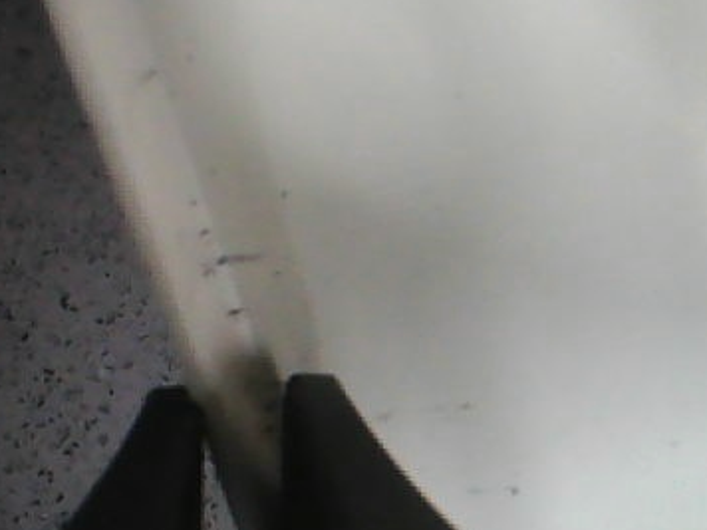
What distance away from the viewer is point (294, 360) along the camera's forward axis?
0.428ft

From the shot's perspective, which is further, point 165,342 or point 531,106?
point 165,342

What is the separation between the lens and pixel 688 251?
0.438ft

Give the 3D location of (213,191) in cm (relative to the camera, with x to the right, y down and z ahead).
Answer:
(-1.8, -0.9, 12.5)

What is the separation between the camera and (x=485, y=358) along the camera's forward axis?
0.437ft

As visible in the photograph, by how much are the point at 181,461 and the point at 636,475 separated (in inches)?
2.73

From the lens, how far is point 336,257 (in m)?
0.129

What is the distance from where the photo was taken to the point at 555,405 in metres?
0.135

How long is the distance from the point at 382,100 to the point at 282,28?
1.6cm

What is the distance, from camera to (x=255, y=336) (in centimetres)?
12.9

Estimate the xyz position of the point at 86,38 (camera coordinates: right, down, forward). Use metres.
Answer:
(-0.034, -0.029, 0.120)

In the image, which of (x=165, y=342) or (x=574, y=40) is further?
(x=165, y=342)

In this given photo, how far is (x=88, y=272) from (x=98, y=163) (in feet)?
0.089

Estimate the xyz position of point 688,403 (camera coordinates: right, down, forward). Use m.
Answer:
(0.043, 0.018, 0.137)

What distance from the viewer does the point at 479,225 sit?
130mm

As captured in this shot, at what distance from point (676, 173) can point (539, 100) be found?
2.0 centimetres

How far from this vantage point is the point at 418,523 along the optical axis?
0.087m

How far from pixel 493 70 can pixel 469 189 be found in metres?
0.015

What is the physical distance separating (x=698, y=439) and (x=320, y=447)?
0.203 ft

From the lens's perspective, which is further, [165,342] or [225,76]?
[165,342]

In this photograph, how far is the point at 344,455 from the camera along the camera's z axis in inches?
3.82
